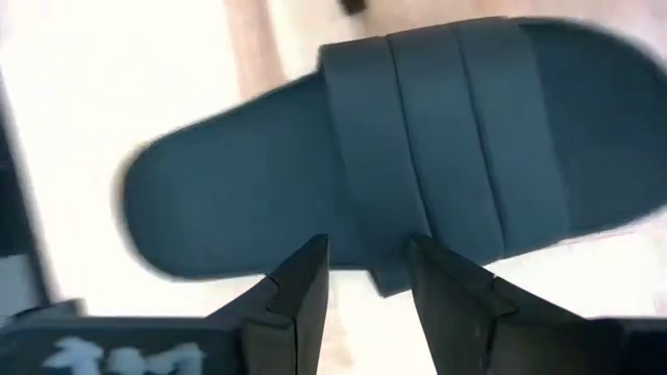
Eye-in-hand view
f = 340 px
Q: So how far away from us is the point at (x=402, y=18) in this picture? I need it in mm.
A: 153
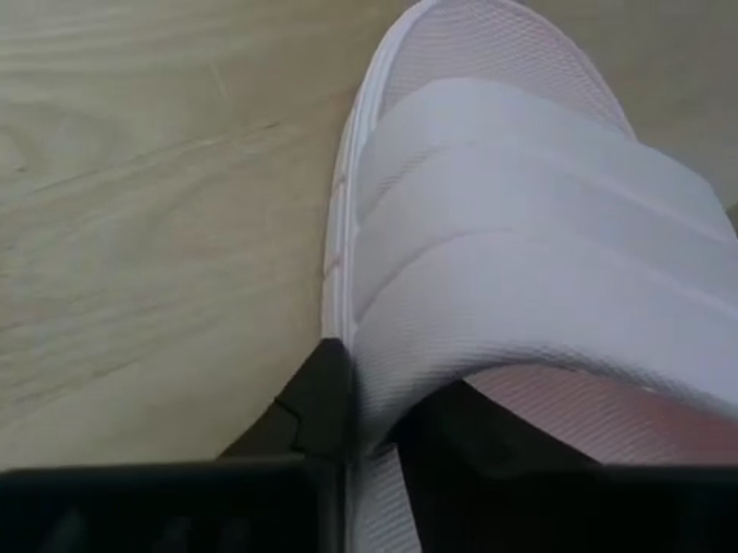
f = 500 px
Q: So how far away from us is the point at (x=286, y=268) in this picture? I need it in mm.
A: 131
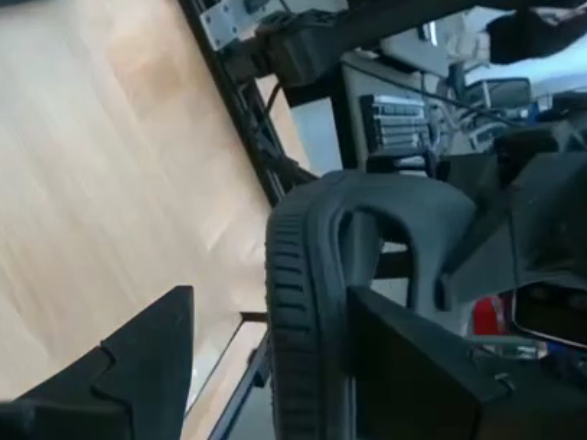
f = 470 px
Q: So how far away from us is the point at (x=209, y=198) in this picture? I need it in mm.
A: 598
